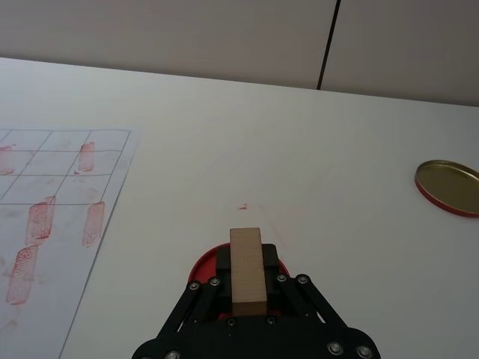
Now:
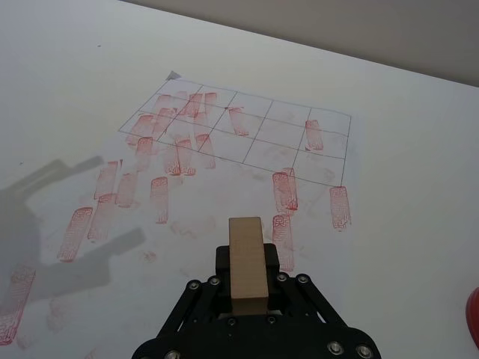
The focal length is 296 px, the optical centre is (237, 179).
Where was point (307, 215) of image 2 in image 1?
[58, 240]
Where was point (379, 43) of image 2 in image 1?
[164, 59]
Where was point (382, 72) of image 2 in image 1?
[168, 84]
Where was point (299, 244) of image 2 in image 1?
[40, 273]
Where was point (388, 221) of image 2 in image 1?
[143, 225]
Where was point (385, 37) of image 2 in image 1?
[166, 52]
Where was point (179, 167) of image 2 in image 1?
out of view
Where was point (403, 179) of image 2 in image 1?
[166, 181]
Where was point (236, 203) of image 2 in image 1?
out of view
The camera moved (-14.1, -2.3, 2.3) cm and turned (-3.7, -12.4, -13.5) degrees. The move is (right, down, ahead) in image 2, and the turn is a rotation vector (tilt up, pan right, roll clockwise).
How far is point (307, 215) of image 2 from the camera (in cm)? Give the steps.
Match in image 1: (58, 240)
Lens distortion: small
With the camera's turn undone = (58, 240) rotated by (3.7, 12.4, 13.5) degrees = (131, 184)
Disparity in x = 131 - 307 = -176 px
Pixels from centre = 131 - 237 = -106 px
Depth = (focal length × move right - pixels from centre × move ahead) / disparity = (296 × (-14.1) - (-106) × 2.3) / (-176) = (-4173.6 - (-243.8)) / (-176) = -3929.8 / (-176) = 22.3 cm
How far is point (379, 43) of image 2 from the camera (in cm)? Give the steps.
Match in image 1: (164, 59)
Lens distortion: small
With the camera's turn undone = (164, 59) rotated by (3.7, 12.4, 13.5) degrees = (260, 32)
Disparity in x = 260 - 379 = -119 px
Pixels from centre = 260 - 237 = 23 px
Depth = (focal length × move right - pixels from centre × move ahead) / disparity = (296 × (-14.1) - 23 × 2.3) / (-119) = (-4173.6 - 52.9) / (-119) = -4226.5 / (-119) = 35.5 cm
